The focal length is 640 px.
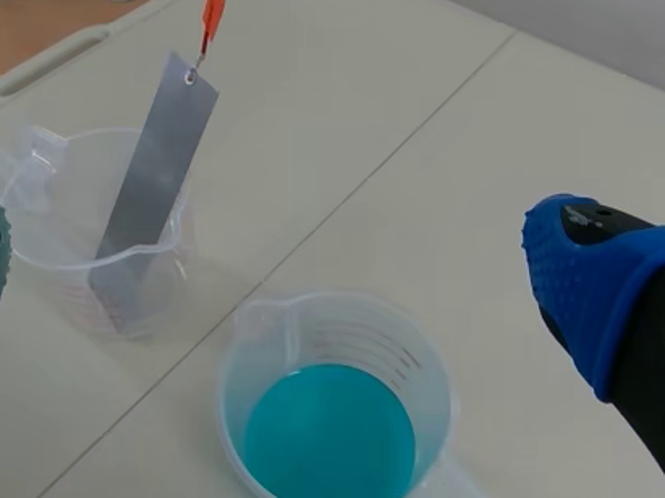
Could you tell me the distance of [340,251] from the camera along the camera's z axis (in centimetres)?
39.7

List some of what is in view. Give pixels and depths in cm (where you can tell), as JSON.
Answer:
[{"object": "clear beaker", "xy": [81, 219]}, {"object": "grey metal plate", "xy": [162, 177], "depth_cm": 31.9}]

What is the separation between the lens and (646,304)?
8.8 centimetres

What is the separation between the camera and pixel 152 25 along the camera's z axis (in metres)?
0.52

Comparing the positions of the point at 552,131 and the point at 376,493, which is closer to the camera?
the point at 376,493

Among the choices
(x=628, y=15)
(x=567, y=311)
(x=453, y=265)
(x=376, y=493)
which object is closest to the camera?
(x=567, y=311)

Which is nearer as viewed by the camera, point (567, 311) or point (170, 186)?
point (567, 311)

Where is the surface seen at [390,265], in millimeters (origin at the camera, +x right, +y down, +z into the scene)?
(36, 10, 392)

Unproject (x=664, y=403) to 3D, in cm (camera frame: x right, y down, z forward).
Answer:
(4.4, 2.0, 8.5)

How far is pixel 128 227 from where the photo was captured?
0.34 meters

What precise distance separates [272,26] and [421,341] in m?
0.35

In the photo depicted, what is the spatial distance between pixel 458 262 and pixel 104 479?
230 mm

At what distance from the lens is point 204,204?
417mm

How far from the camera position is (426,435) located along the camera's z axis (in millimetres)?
281

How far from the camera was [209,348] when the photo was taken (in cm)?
35.7

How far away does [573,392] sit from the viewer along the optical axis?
0.35 m

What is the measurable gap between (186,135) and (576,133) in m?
0.29

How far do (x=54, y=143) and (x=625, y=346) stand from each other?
313 millimetres
